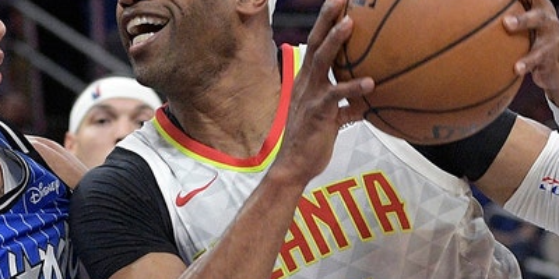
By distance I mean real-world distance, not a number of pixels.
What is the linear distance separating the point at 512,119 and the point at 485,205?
6.18m

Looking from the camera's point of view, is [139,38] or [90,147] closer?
[139,38]

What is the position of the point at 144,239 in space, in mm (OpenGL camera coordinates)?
(-330, -245, -3023)

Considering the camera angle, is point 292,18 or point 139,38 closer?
point 139,38

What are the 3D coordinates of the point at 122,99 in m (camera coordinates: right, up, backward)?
(-0.67, 0.17, -5.25)

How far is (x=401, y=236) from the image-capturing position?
10.2ft

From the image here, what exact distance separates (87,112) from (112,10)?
4.77 meters

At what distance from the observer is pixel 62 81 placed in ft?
28.4

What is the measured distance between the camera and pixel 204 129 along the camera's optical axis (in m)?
3.33

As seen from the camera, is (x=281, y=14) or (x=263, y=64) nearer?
(x=263, y=64)

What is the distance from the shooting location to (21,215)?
127 inches

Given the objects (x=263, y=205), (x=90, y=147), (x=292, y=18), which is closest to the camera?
(x=263, y=205)

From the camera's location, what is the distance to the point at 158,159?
3268 mm

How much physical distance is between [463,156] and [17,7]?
5856mm

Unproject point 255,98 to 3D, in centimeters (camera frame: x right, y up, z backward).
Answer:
(-7, 11, -338)

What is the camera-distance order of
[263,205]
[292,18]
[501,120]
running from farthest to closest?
[292,18], [501,120], [263,205]

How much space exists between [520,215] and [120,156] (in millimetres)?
1064

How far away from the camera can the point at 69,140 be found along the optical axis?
17.5 ft

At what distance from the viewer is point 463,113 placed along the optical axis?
2.60 metres

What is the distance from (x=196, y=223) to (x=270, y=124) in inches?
14.9

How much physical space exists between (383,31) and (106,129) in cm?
281

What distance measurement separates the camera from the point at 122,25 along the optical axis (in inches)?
130

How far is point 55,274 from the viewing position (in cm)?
323
